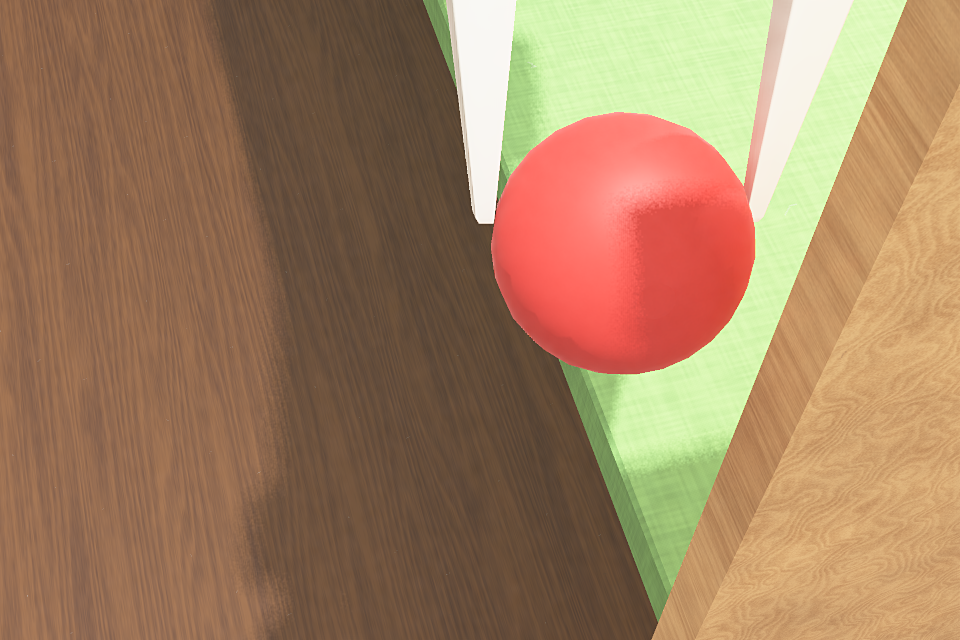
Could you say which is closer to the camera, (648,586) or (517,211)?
(517,211)

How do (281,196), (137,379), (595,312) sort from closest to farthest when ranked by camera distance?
(595,312)
(137,379)
(281,196)

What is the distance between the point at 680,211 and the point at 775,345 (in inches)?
1.57

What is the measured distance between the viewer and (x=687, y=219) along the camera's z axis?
1.050 feet

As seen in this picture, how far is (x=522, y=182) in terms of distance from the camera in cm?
33.6

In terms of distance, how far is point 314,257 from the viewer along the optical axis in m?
1.68

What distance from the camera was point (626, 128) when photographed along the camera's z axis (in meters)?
0.33

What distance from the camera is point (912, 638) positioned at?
1.680ft

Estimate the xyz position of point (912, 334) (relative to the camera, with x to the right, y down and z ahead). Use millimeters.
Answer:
(96, 3, 289)

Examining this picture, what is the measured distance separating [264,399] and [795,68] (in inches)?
50.55

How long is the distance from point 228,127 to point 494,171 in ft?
5.00

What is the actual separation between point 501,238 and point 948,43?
5.64 inches

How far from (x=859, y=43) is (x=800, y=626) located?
1.070ft

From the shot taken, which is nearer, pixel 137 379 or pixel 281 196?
pixel 137 379

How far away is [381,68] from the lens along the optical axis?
187.6 cm

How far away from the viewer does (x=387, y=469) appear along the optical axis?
1.51m

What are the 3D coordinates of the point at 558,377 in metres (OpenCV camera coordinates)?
(0.096, 0.070, 1.594)

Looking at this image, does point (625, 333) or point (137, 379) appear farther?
point (137, 379)

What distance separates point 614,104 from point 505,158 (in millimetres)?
64

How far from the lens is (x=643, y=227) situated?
0.32 metres

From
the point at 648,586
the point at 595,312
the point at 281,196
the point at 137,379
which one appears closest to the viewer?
the point at 595,312

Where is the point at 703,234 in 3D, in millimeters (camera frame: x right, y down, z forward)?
(55, -21, 322)

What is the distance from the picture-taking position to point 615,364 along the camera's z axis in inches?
13.32
